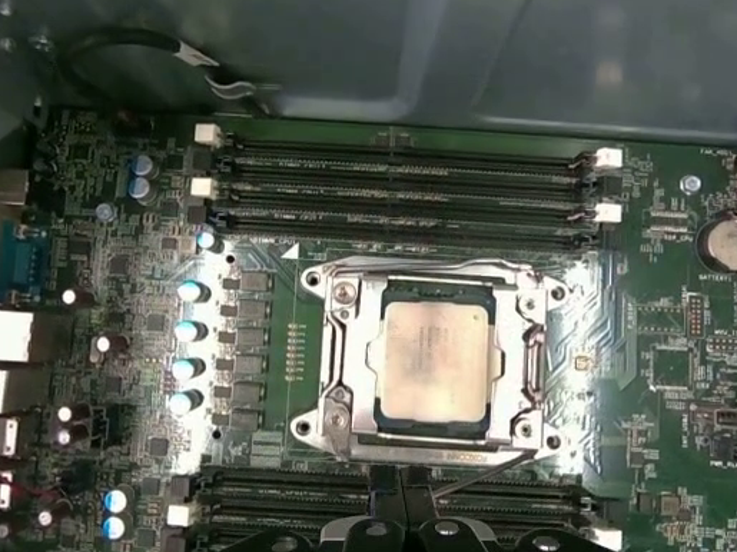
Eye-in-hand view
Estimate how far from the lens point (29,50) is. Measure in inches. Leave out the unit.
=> 6.7
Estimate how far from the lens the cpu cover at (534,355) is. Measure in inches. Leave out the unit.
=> 8.3
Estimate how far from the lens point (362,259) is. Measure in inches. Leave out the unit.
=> 8.5
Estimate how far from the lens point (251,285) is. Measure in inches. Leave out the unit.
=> 8.3
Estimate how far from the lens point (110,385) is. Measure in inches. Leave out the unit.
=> 8.3
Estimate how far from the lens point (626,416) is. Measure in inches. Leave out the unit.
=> 8.5
